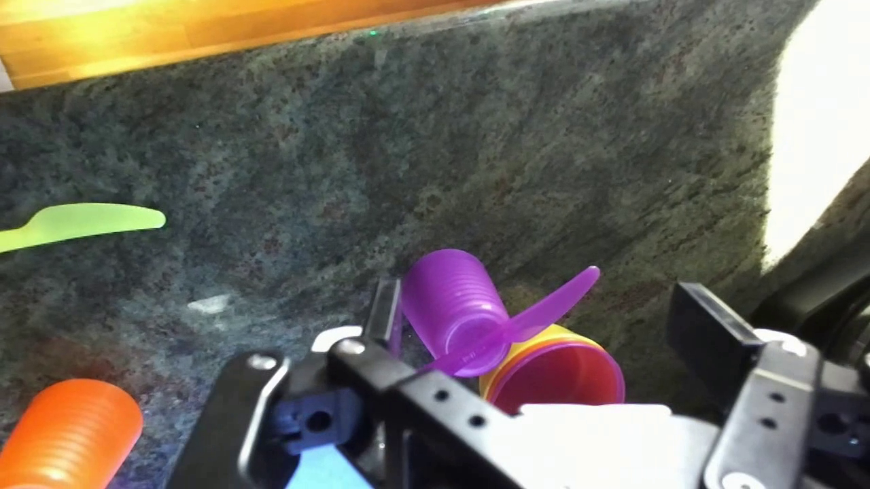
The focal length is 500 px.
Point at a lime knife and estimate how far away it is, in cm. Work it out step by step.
Location: (68, 221)
Edge pixels: (77, 203), (83, 236)
Size in pixels = sqrt((83 - 77)**2 + (236 - 203)**2) = 34 px
Actual size ~ 2.2 cm
Distance = focal length * actual size / size in pixels = 500 * 2.2 / 34 = 32.4 cm
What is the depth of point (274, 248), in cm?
36.6
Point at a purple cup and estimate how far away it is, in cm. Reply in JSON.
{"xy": [454, 310], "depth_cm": 33.2}
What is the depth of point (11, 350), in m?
0.347
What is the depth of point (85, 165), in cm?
32.0
